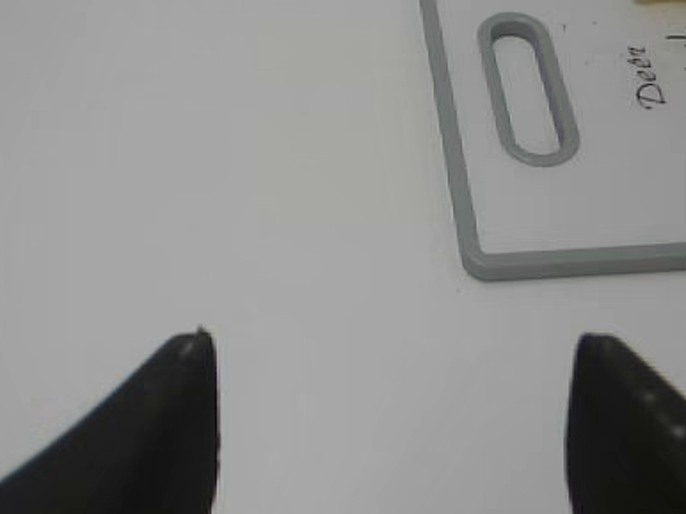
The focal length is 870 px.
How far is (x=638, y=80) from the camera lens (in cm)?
45.3

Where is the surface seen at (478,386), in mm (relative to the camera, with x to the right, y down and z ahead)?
(57, 53, 367)

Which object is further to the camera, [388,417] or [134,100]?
[134,100]

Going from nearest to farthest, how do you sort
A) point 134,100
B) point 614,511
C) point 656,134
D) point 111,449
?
point 111,449
point 614,511
point 656,134
point 134,100

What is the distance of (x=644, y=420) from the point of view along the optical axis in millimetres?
106

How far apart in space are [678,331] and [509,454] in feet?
0.311

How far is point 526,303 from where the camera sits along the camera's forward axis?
1.273ft

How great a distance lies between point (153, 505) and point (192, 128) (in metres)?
0.364

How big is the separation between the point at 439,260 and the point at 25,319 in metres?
0.185

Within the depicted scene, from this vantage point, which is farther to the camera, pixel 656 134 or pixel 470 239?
pixel 656 134

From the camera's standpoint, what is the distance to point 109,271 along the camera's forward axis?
40.5cm

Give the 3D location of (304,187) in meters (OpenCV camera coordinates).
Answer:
(-0.019, -0.034, 0.428)

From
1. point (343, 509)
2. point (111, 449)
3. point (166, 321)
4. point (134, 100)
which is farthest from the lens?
point (134, 100)

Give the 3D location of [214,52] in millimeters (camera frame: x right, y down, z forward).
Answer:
(-72, -114, 483)

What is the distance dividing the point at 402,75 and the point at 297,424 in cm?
20.3

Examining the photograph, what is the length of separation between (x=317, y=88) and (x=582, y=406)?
36.3 centimetres

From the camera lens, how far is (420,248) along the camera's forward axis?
40.6cm

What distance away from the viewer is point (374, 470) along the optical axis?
35.0cm

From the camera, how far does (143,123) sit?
0.455 meters

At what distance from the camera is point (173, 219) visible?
420 mm

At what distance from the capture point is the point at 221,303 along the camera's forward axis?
1.292ft

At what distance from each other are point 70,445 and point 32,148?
38.5 cm
